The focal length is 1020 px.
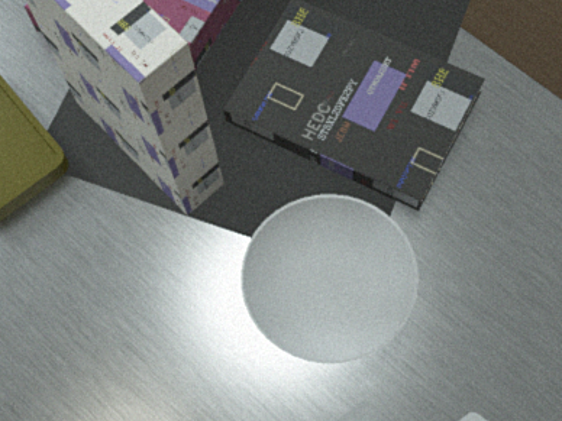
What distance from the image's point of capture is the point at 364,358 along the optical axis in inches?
40.17

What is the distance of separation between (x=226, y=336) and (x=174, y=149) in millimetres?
207

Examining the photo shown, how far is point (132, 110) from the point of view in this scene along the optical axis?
92.0cm

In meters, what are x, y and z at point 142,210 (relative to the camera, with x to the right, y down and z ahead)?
(-0.148, 0.000, 1.092)

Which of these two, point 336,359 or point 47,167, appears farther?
point 47,167

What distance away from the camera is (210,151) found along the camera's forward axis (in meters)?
1.013

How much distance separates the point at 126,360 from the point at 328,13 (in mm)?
439

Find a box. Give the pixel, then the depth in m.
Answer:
[118,60], 0.827 m

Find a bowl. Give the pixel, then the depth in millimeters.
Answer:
(329, 278), 1049 millimeters

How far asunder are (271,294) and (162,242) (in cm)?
13.2

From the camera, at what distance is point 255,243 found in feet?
3.378

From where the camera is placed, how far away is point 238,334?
103.6 centimetres

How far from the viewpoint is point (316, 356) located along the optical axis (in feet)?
3.245

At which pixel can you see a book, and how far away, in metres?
[355, 101], 1.096 metres

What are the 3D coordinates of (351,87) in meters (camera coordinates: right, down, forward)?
(0.076, -0.133, 1.103)

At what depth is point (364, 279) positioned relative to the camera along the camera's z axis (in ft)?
3.432

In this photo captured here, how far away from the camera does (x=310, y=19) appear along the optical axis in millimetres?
1137

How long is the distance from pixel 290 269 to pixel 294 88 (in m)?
0.200
